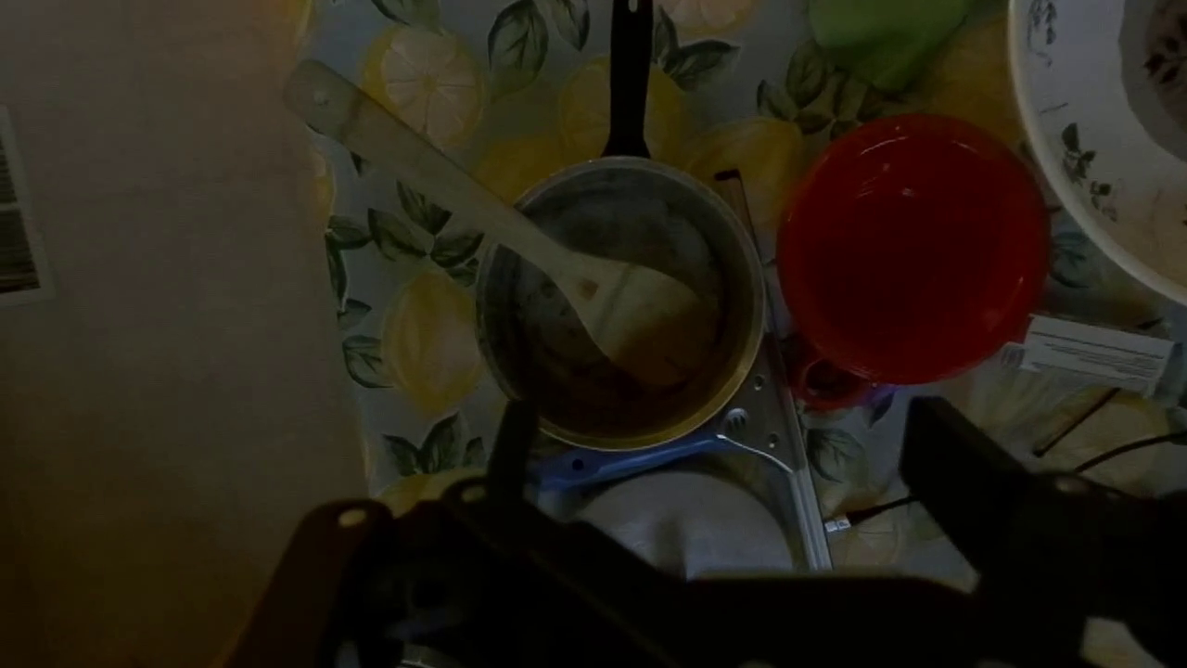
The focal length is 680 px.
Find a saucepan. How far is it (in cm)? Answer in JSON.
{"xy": [619, 207], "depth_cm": 42.0}
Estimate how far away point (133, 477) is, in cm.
122.9
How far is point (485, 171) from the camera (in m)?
0.42
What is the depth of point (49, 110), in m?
1.15
